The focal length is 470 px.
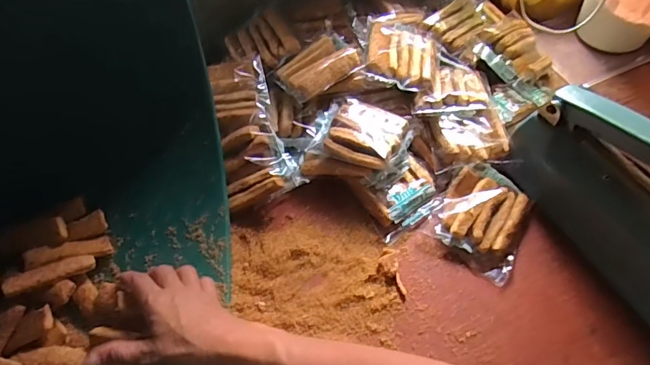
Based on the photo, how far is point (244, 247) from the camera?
49.4 centimetres

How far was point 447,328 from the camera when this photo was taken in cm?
45.1

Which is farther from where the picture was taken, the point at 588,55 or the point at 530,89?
the point at 588,55

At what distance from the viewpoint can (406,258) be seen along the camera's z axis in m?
0.487

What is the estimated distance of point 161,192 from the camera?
1.618 feet

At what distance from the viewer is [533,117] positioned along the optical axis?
1.603ft

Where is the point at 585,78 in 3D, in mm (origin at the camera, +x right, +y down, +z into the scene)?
(340, -137, 616)

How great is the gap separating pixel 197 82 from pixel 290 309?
0.810 ft

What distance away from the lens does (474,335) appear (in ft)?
1.474

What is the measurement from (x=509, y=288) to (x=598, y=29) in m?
0.403

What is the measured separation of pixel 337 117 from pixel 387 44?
116 mm

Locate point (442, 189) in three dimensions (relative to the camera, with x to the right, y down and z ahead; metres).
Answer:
(0.129, 0.007, 0.519)

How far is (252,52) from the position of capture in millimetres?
561

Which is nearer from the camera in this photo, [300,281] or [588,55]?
[300,281]

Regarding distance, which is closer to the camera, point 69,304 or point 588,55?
point 69,304

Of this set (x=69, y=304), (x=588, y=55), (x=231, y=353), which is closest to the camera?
(x=231, y=353)

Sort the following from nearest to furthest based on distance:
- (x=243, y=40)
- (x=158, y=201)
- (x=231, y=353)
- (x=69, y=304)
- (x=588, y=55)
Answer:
(x=231, y=353) → (x=69, y=304) → (x=158, y=201) → (x=243, y=40) → (x=588, y=55)

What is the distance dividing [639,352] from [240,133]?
0.433 metres

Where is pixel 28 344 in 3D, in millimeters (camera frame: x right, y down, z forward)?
(-268, 146, 418)

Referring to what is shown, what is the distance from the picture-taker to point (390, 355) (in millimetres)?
323

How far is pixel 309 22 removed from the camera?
59.9 centimetres

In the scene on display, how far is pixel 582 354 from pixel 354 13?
475 mm

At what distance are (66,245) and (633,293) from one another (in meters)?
0.549
